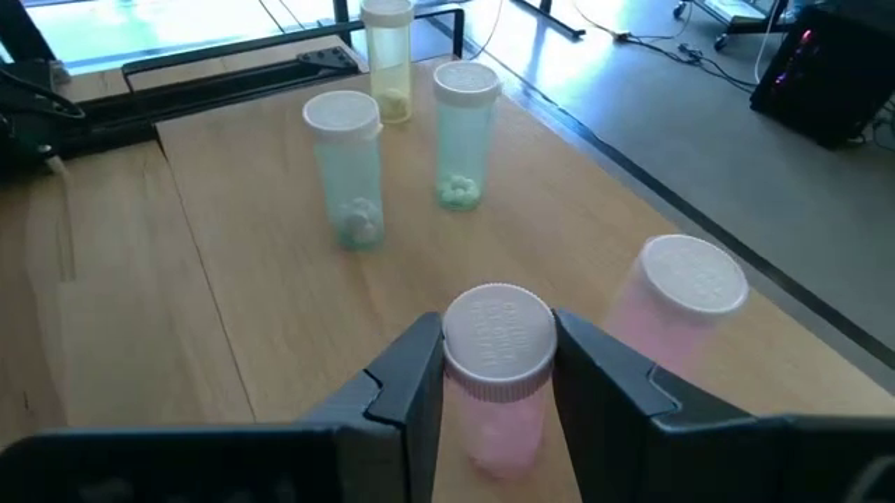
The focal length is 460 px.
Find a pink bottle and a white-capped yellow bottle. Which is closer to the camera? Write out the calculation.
Pink bottle: at (685, 288), depth ~ 11.6 cm
White-capped yellow bottle: at (386, 90), depth ~ 25.7 cm
Comparison: 11.6 < 25.7
Closer: pink bottle
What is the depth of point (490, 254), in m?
0.198
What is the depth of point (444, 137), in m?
0.193
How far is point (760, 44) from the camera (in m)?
2.740
